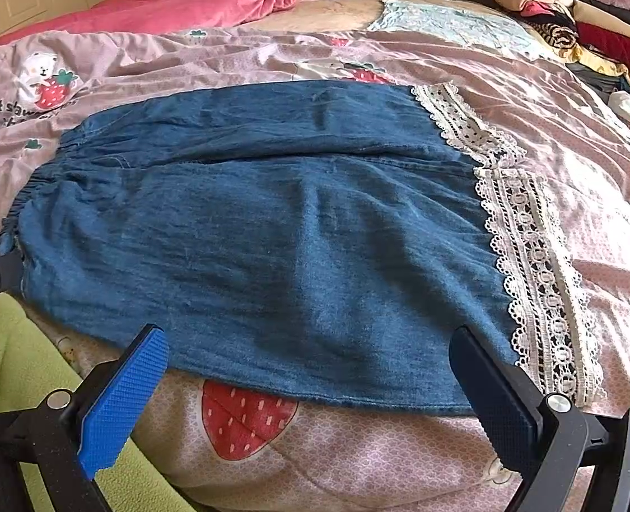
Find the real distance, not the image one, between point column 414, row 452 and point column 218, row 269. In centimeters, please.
around 16.1cm
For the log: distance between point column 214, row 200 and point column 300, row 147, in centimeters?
around 9.2cm
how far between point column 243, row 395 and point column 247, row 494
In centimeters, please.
around 6.5cm
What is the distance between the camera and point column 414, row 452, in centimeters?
around 15.6cm
